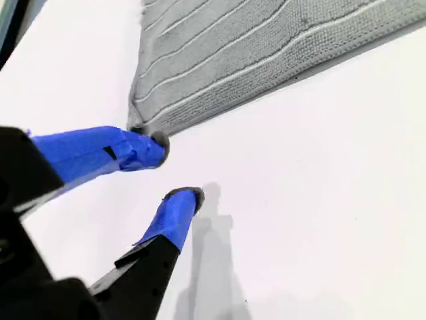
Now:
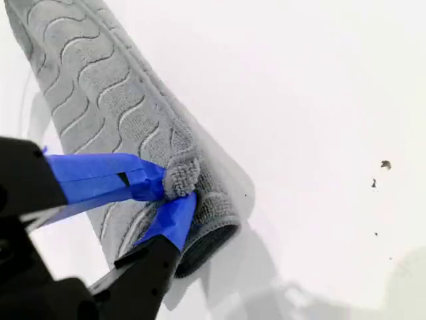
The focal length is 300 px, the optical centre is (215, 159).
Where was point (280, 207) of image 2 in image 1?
[331, 109]
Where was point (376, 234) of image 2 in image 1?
out of view
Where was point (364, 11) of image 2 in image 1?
out of view
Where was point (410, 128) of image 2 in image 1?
out of view
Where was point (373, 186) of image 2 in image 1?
out of view
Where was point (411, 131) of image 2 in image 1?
out of view
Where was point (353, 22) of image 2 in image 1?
out of view
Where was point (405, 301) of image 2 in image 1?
out of view
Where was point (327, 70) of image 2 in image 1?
out of view
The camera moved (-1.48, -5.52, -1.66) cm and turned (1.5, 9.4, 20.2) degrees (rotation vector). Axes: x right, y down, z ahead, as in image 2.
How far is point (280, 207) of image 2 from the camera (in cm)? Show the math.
Match in image 1: (331, 109)
Lens distortion: small
Without the rotation = (331, 109) rotated by (-1.5, -9.4, -20.2) degrees = (256, 92)
Disparity in y = 92 - 207 = -115 px
Pixels from centre = 92 - 159 = -67 px
Depth = (focal length * move down - pixels from centre * move ahead) / disparity = (300 * (-5.52) - (-67) * (-1.66)) / (-115) = (-1656 - 111.22) / (-115) = -1767.22 / (-115) = 15.4 cm
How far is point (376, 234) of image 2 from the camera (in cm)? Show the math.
Match in image 1: out of view, so can't triangulate
Depth by eye: about 12.8 cm
